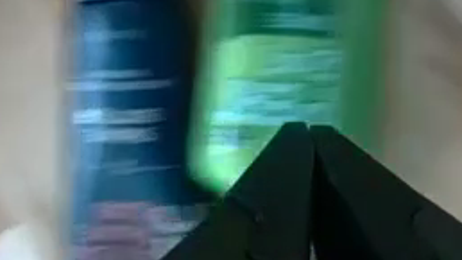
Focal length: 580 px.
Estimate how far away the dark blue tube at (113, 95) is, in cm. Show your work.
True size ~ 3.2 cm
Edges: (64, 96), (191, 94)
Size in the image = sqrt((191 - 64)**2 + (96 - 94)**2) = 127 px
Depth = focal length * true size / size in the image = 580 * 3.2 / 127 = 14.6 cm
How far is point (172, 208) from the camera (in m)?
0.138
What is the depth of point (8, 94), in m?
0.174
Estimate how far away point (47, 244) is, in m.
0.164
